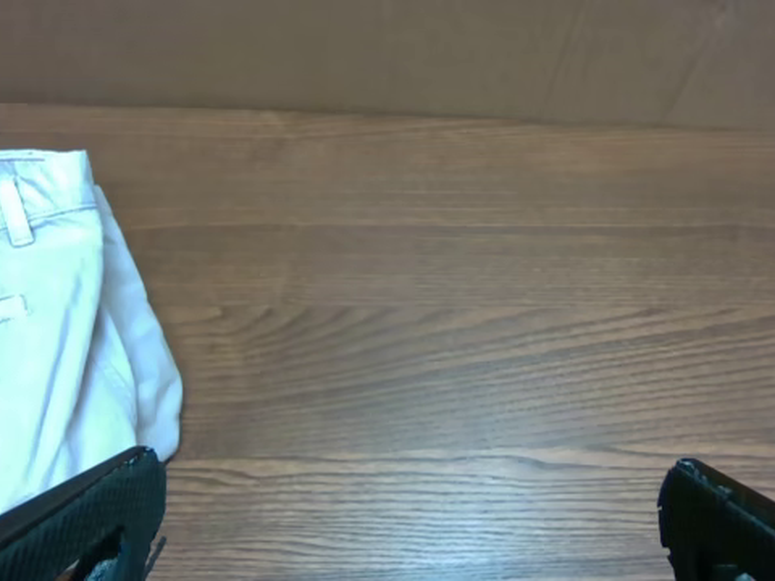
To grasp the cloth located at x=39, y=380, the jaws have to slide left.
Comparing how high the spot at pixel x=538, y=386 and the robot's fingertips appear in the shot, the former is higher.
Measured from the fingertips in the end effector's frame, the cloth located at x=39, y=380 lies 21.0 cm left, 9.9 cm down and 16.7 cm forward.
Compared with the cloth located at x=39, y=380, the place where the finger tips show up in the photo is lower.
